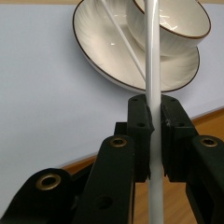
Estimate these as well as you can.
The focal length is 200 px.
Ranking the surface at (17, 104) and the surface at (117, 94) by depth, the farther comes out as the surface at (117, 94).
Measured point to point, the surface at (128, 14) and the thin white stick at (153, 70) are 18.4 centimeters apart.
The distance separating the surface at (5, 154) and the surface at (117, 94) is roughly 13.2 centimeters.
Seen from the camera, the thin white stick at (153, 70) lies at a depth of 10.0 centimeters.
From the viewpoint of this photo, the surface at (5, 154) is 19.3 centimeters away.
